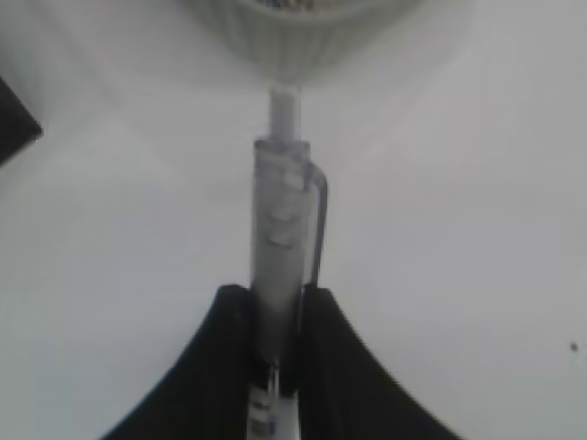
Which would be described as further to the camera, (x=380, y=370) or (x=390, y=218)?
(x=390, y=218)

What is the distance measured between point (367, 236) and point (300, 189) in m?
0.141

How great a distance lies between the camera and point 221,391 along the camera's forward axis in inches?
3.24

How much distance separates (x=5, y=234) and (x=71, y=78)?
0.229ft

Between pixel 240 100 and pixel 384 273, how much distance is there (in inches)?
3.70

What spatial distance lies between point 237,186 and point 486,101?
11.2cm

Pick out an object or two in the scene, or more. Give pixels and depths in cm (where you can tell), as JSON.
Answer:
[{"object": "pen", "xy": [282, 209], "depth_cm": 10.6}, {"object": "basket wall", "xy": [287, 37]}]

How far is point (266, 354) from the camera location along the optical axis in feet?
0.379

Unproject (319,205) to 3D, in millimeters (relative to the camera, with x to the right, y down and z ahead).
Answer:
(11, -6, 243)

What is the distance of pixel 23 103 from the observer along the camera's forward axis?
239 mm

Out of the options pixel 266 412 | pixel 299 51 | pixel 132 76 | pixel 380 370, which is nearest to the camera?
pixel 380 370

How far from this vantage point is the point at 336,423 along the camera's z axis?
76 mm

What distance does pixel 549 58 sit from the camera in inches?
9.98

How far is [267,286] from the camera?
0.111 meters

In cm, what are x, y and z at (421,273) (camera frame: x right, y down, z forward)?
(5.2, 2.1, 24.3)

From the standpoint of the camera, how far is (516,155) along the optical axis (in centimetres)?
25.0

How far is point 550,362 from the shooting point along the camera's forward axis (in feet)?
0.798

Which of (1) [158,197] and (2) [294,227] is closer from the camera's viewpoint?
(2) [294,227]
